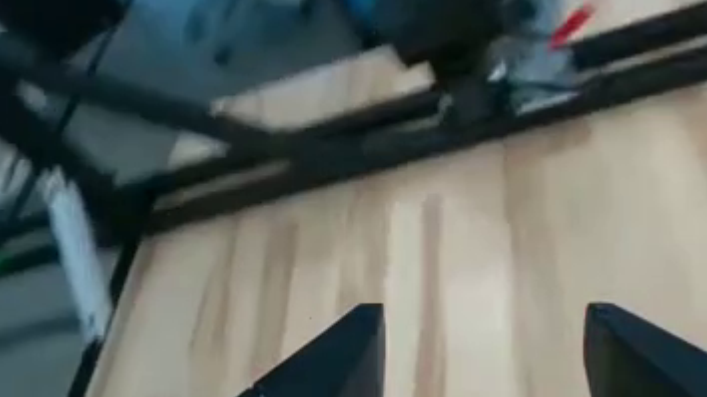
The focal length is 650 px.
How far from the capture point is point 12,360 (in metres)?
0.670

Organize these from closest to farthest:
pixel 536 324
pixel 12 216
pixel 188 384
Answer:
pixel 536 324
pixel 188 384
pixel 12 216

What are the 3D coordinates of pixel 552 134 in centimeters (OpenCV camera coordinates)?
(16.7, -5.4, 53.2)

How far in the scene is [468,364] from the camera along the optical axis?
427 millimetres

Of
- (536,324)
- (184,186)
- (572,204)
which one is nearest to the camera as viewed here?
(536,324)

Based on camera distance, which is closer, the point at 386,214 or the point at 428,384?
the point at 428,384

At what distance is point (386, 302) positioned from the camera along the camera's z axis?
0.496 metres

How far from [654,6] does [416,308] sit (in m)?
0.356

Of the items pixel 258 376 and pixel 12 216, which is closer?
pixel 258 376

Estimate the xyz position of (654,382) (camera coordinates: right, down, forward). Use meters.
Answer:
(0.039, 0.024, 0.078)

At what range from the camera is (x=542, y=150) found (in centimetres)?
52.5

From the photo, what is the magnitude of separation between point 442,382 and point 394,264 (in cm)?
11.8

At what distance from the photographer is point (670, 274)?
39.8cm

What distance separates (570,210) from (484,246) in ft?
0.229

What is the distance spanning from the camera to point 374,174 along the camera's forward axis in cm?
60.1

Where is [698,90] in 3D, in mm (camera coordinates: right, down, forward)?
(273, -86, 488)

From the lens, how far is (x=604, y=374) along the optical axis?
0.097m

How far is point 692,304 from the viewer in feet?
1.242

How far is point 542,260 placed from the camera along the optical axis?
1.488ft

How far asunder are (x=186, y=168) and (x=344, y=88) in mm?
183

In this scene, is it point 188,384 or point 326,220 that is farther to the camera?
point 326,220

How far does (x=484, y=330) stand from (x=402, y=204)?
15.5 cm

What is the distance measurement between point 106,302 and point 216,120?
197 millimetres
